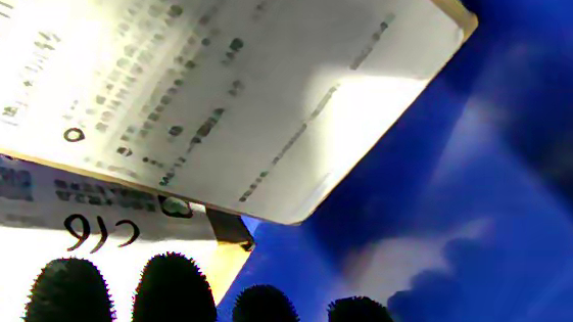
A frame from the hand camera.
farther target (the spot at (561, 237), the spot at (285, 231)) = spot at (285, 231)
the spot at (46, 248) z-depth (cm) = 17
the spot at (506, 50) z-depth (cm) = 16
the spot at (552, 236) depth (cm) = 15
